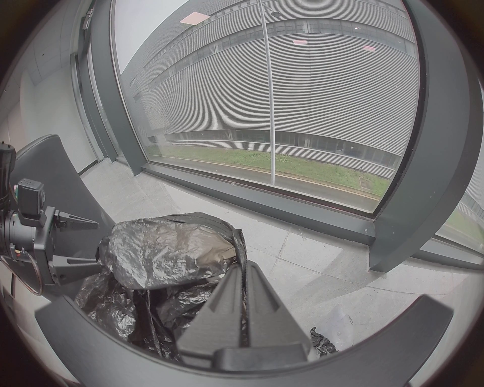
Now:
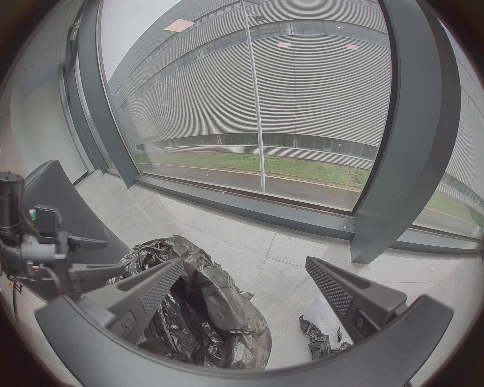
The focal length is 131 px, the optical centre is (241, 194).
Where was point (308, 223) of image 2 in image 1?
[327, 223]
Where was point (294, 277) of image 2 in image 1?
[308, 282]
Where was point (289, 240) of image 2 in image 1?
[304, 241]
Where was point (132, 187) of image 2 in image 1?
[139, 175]
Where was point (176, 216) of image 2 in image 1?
[181, 206]
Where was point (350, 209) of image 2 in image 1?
[371, 211]
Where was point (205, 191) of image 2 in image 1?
[213, 181]
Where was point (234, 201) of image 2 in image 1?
[245, 194]
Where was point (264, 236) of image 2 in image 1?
[277, 234]
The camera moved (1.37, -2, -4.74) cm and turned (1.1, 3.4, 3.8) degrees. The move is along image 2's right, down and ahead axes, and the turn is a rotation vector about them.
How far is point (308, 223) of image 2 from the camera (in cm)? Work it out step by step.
Match in image 1: (327, 223)
Lens distortion: too large to triangulate
Depth by eye: about 37.1 cm
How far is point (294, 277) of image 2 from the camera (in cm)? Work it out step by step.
Match in image 1: (308, 282)
Lens distortion: too large to triangulate
Depth by eye: about 31.5 cm
